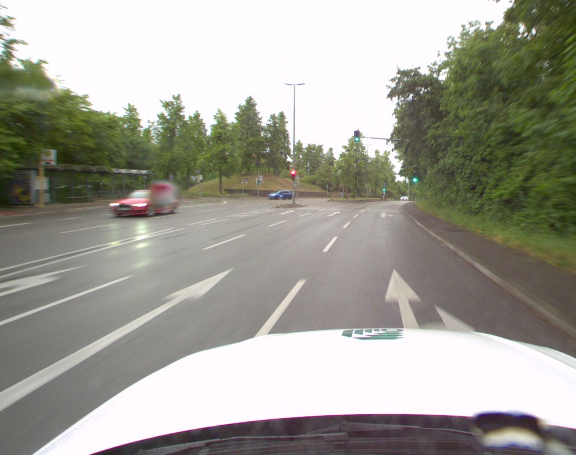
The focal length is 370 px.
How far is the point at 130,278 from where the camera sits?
24.1 feet

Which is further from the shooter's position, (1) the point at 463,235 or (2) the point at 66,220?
(2) the point at 66,220

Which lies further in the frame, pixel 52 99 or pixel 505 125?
pixel 52 99

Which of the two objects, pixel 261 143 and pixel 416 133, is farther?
pixel 261 143

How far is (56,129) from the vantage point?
3089cm

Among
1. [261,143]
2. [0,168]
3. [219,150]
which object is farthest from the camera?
[261,143]

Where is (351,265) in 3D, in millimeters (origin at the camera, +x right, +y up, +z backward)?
(1348, -755, -7586)

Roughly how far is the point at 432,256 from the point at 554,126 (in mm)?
3814

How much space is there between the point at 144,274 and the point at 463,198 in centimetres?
1372

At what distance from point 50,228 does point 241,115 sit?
6402cm

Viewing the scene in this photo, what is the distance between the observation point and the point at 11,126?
2403cm

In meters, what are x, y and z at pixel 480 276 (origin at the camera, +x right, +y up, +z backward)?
(3.41, -0.87, -6.13)

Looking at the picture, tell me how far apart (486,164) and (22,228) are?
17.4m

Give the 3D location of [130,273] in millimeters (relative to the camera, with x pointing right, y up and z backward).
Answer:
(-2726, -785, -7757)

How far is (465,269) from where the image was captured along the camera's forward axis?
672cm

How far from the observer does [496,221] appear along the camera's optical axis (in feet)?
35.2

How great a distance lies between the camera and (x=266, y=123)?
77.3m

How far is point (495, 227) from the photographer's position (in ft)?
33.0

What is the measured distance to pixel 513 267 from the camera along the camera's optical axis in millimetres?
6128

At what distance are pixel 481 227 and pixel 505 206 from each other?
1.13 metres

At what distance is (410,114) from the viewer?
2088 centimetres

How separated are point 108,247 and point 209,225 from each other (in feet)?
19.8

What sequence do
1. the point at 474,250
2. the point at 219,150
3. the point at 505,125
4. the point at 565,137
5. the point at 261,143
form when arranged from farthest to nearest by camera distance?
the point at 261,143 → the point at 219,150 → the point at 505,125 → the point at 474,250 → the point at 565,137
